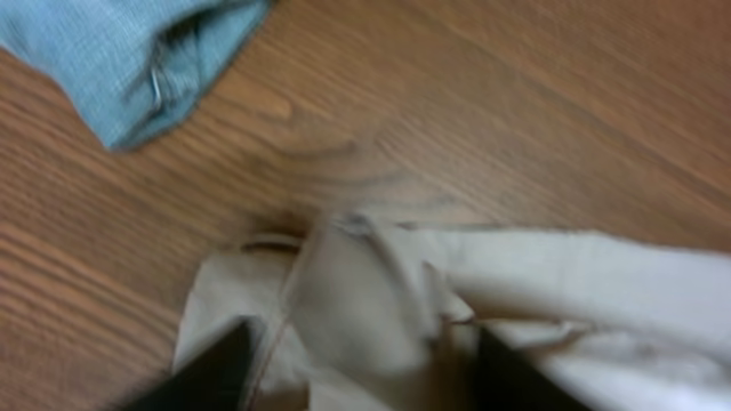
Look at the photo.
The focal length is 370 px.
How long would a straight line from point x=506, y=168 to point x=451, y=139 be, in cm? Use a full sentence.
distance from point x=506, y=168 to point x=451, y=139 is roughly 3.7cm
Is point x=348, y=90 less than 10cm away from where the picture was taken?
no
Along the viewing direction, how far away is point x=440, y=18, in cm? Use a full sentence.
Seen from the camera, point x=440, y=18 lies at a depth of 22.1cm.
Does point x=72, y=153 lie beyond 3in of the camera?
yes
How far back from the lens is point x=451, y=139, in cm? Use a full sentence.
Measured from the camera, point x=451, y=139 is 21.4cm away.
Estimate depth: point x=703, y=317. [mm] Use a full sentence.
The range from the camera to point x=703, y=317 is 222mm.
